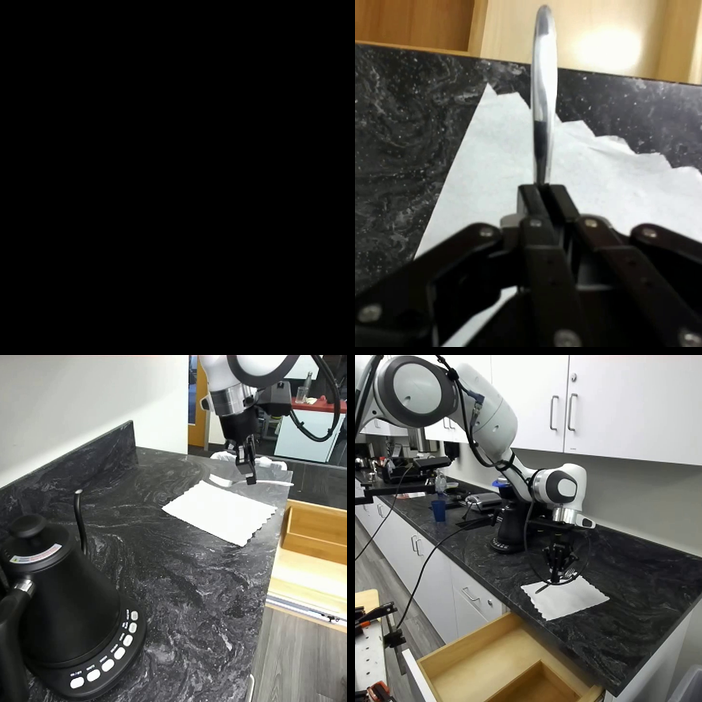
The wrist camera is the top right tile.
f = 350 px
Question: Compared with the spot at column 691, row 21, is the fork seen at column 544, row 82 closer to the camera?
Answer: Yes

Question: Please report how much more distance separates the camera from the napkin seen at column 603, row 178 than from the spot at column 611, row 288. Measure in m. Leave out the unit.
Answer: 0.16

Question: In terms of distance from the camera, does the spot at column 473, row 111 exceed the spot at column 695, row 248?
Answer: Yes

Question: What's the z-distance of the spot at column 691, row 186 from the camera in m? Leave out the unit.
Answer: 0.27

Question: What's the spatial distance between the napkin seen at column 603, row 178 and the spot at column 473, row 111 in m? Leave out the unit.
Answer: 0.11

